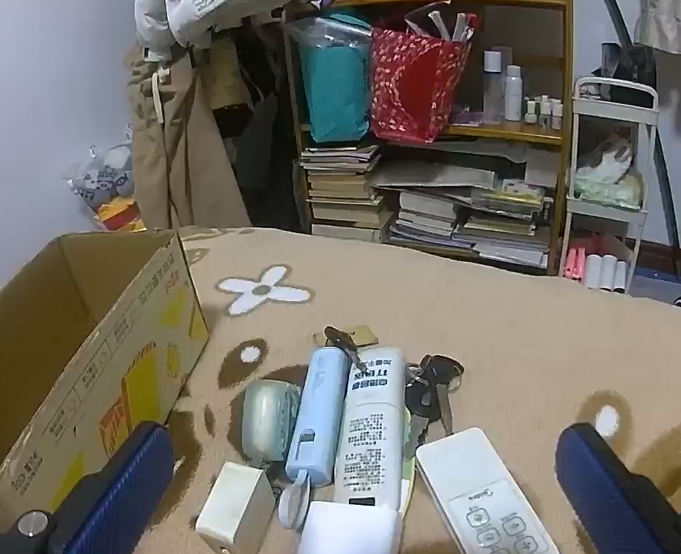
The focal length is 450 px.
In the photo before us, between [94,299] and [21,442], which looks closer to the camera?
[21,442]

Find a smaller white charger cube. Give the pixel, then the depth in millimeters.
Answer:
(235, 509), 215 millimeters

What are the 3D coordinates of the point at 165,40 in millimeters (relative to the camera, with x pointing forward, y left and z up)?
(935, 431, 575)

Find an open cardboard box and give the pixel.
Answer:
[74, 351]

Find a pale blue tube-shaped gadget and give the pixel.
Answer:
(319, 425)

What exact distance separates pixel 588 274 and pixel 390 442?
0.945 m

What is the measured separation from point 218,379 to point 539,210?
90.9cm

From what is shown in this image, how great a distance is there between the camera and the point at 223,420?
0.320 metres

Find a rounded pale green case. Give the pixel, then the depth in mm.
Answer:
[268,417], 267 mm

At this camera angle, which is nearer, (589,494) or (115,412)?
(589,494)

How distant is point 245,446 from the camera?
265 mm

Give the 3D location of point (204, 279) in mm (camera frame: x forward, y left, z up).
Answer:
(502, 156, -2)

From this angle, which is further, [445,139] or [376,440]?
[445,139]

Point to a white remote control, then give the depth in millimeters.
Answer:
(488, 509), 225 millimeters

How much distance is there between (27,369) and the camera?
0.326 m

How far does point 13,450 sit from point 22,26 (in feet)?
4.223

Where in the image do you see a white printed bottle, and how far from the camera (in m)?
(374, 432), 0.274 m

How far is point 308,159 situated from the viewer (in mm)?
1150

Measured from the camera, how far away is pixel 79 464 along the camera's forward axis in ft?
0.704

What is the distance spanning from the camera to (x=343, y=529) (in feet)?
0.696

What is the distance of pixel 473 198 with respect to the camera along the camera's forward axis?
1069 mm

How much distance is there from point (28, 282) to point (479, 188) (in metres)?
0.976

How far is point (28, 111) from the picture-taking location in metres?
0.983
